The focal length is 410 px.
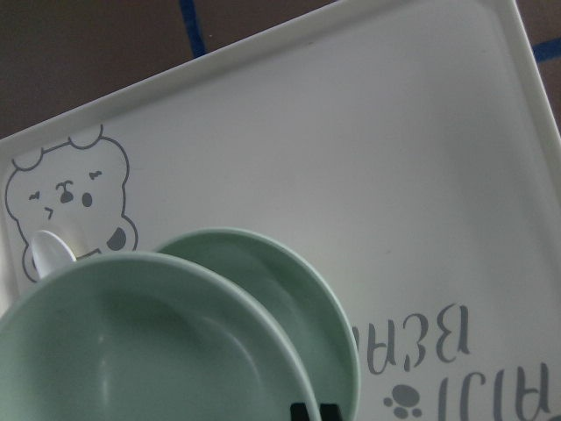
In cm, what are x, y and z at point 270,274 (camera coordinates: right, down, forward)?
(-0.7, 3.9, 23.7)

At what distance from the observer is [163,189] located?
273mm

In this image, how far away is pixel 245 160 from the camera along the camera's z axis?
10.12 inches

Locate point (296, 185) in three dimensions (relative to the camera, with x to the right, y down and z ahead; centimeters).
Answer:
(0.9, -1.4, 24.8)

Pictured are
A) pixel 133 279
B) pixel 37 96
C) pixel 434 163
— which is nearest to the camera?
pixel 133 279

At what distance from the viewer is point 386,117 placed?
23.4 cm

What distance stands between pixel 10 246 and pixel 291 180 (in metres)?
0.225

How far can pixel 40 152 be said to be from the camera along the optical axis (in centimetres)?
30.2

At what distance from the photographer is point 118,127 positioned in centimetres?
28.3

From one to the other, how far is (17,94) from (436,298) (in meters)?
0.332

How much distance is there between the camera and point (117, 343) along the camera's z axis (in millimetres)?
191

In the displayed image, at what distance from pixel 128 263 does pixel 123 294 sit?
0.016 m

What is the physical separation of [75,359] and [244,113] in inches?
6.48

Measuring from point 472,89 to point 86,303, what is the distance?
22.5 cm

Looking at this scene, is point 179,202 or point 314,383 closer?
point 314,383

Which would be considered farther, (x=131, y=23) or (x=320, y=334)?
(x=131, y=23)

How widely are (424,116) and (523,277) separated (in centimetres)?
10.1

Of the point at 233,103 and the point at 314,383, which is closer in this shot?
the point at 314,383

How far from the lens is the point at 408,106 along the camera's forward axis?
231mm

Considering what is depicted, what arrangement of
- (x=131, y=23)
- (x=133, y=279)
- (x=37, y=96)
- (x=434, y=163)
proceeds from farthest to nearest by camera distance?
1. (x=37, y=96)
2. (x=131, y=23)
3. (x=434, y=163)
4. (x=133, y=279)

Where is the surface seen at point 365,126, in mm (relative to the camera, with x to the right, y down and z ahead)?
(49, -48, 237)

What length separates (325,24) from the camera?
244 millimetres

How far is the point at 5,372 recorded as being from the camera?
176 mm
